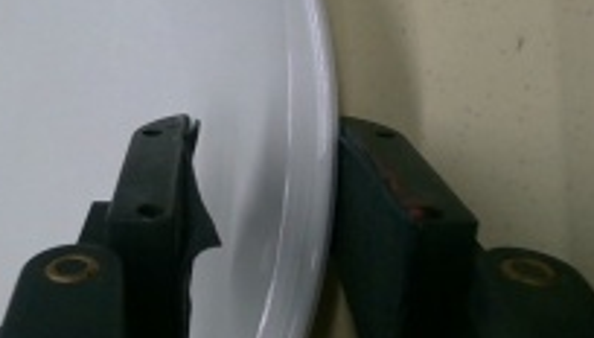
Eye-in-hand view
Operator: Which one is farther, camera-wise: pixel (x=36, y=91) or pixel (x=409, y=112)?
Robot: pixel (x=36, y=91)
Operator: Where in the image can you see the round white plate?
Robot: (x=18, y=10)
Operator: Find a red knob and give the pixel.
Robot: not in view
